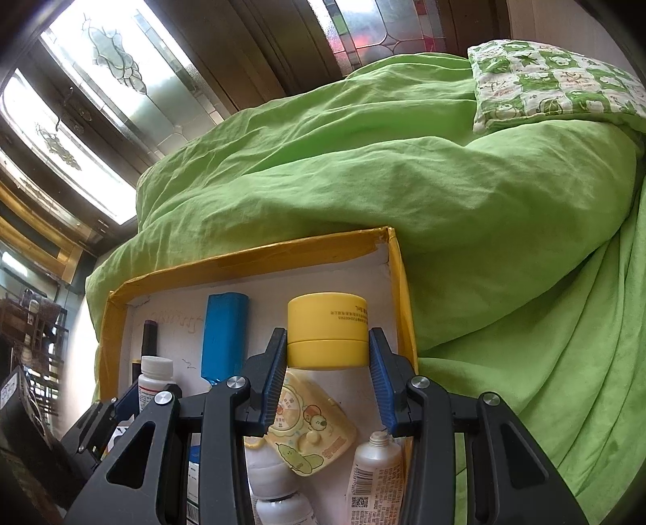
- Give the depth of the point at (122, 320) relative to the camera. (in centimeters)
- About 22.0 centimeters
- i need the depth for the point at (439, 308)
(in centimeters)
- About 12.4 centimeters
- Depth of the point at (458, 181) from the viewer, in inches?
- About 3.9 inches
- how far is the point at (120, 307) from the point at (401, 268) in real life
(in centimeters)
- About 30.3 centimeters
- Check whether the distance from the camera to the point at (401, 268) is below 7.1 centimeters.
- No
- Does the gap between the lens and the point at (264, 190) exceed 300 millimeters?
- No
